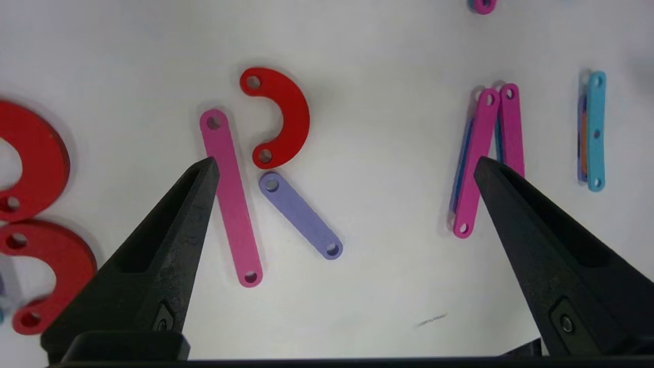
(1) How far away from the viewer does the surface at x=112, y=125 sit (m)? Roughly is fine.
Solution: It's 0.20 m away.
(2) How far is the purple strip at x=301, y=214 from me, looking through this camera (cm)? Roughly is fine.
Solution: Depth: 25 cm.
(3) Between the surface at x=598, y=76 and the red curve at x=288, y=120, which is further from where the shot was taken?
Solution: The surface at x=598, y=76 lies farther out.
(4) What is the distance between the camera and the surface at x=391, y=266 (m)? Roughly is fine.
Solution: About 0.29 m.
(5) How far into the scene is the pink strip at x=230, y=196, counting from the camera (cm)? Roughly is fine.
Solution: That's 23 cm.
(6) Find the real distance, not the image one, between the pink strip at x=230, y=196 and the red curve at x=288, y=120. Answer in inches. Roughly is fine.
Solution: Approximately 3 in.
